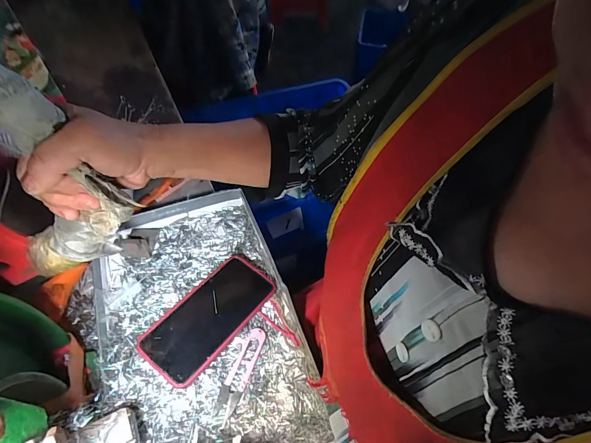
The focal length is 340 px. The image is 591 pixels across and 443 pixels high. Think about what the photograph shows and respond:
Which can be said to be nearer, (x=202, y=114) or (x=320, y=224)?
(x=320, y=224)

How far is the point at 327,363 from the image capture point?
0.336 meters

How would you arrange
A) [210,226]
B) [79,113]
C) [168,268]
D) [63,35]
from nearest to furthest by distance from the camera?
[79,113] → [168,268] → [210,226] → [63,35]

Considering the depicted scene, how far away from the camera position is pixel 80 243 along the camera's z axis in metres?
0.307

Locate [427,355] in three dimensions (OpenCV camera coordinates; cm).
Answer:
(8.1, 8.2, 21.0)

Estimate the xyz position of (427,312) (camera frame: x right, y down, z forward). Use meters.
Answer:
(0.078, 0.054, 0.204)

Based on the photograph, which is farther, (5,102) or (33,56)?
(33,56)

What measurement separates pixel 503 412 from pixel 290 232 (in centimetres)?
81.7

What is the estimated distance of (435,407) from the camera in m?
0.207

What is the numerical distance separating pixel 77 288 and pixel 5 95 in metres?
0.312

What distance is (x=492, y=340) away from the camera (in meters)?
0.159

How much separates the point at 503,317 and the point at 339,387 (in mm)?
199

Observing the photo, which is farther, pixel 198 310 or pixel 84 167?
pixel 198 310

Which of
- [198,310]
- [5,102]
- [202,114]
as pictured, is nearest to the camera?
[5,102]

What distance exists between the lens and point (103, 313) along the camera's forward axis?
40.4 centimetres

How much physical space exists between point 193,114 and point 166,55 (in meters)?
0.183

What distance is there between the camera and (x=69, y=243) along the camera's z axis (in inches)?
11.96

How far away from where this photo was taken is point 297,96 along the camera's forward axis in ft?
3.463

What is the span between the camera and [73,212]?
0.901ft

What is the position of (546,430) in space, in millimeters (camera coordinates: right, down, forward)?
(108, 90, 148)

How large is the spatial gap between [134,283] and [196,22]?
0.736 meters

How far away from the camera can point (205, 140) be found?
31.8 cm

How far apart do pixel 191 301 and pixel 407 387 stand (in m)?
0.269
